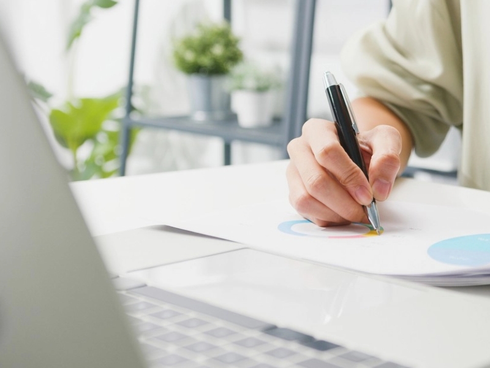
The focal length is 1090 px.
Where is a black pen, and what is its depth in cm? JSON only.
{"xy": [350, 137], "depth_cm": 70.0}
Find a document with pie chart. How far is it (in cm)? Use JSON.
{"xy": [425, 245], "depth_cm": 59.6}
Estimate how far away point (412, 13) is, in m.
0.994
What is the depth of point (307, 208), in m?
0.663
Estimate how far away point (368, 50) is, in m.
1.011
